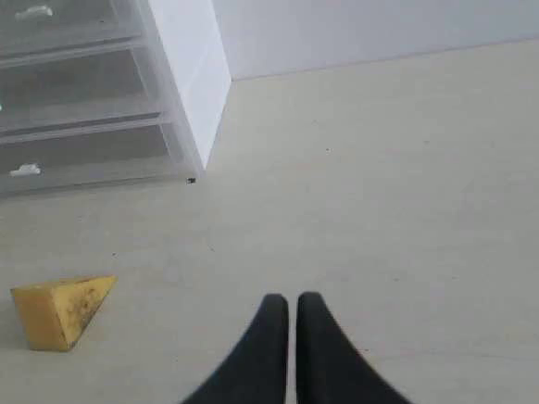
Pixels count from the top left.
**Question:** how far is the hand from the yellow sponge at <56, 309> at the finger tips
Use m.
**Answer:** 0.253 meters.

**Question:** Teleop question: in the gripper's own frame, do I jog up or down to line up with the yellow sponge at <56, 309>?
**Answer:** Down.

